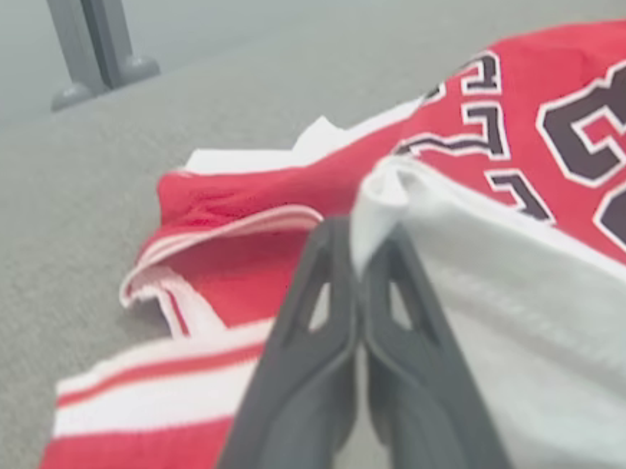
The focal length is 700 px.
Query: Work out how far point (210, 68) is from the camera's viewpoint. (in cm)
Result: approx. 41.1cm
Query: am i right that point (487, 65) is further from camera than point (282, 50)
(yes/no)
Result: no
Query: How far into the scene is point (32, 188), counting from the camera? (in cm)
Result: approx. 32.6cm
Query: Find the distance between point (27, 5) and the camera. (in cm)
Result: approx. 62.8cm
